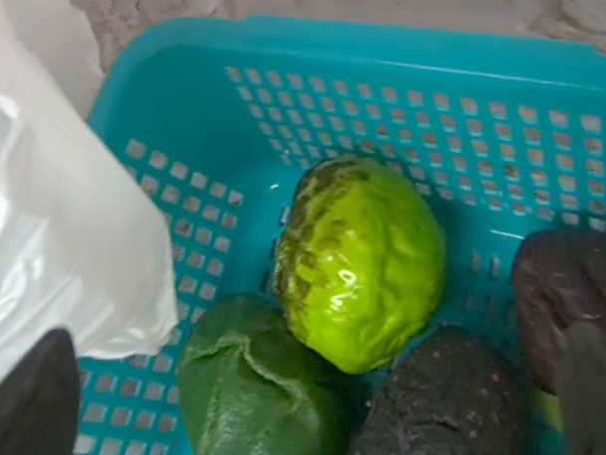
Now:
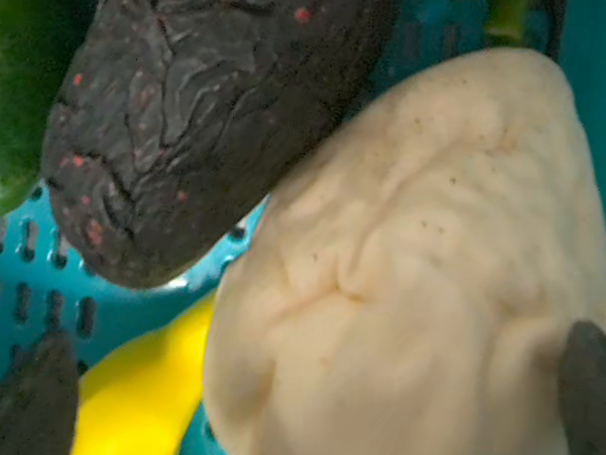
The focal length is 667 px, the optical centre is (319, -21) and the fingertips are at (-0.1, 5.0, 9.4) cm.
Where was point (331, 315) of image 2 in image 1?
out of view
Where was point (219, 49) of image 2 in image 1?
[434, 447]
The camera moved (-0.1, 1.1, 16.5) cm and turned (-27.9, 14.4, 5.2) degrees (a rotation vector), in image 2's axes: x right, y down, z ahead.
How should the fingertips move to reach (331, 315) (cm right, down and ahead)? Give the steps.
Same point in image 1: out of view, so can't triangulate
Estimated depth ≈ 10.2 cm
Right of the camera ≈ 0.2 cm
Down from the camera ≈ 4.8 cm
Offset = (right, down, depth) - fingertips = (0.2, 4.8, 10.2) - (-0.1, 5.0, 9.4) = (0.3, -0.2, 0.8) cm
Would the fingertips close on that exact spot? maybe
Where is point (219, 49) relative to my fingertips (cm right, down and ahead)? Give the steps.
Same point in image 1: (434, 447)
Lens distortion: small
With the camera's turn undone = (434, 447) rotated by (27.9, -14.4, -5.2) degrees = (278, 56)
Shift in x = 278 - 219 = 59 px
Pixels from centre = 278 - 319 = -41 px
Depth = (focal length × move right - pixels from centre × move ahead) / shift = (667 × (-0.1) - (-41) × 16.5) / 59 = (-66.7 - (-676.5)) / 59 = 609.8 / 59 = 10.3 cm
Right of the camera = (x - centre x) × depth / focal length = (219 - 319) × 10.3 / 667 = -1.5 cm
Down from the camera = (y - centre y) × depth / focal length = (49 - (-21)) × 10.3 / 667 = 1.1 cm
Offset = (right, down, depth) - fingertips = (-1.5, 1.1, 10.3) - (-0.1, 5.0, 9.4) = (-1.4, -3.9, 0.9) cm
Would the fingertips close on that exact spot? no
